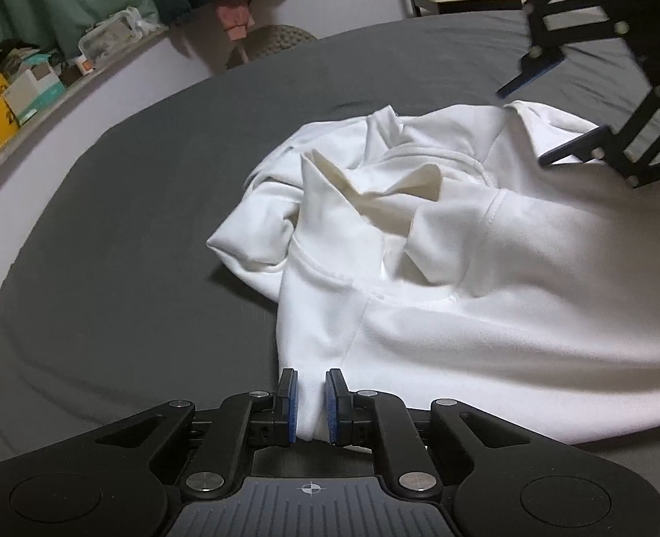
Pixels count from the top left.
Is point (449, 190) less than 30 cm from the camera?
yes

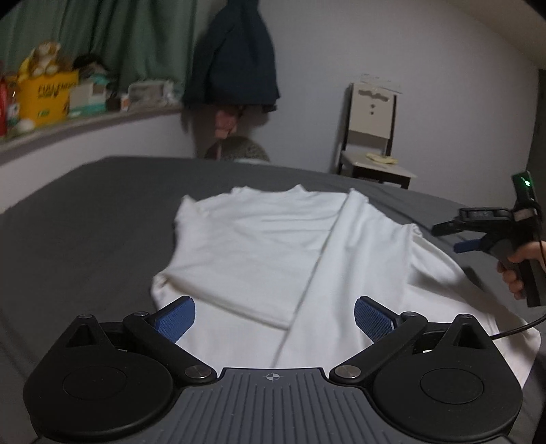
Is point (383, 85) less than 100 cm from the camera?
no

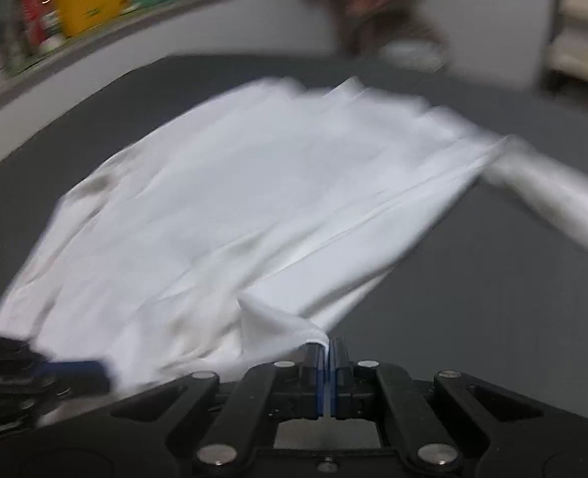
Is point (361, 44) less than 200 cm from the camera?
yes

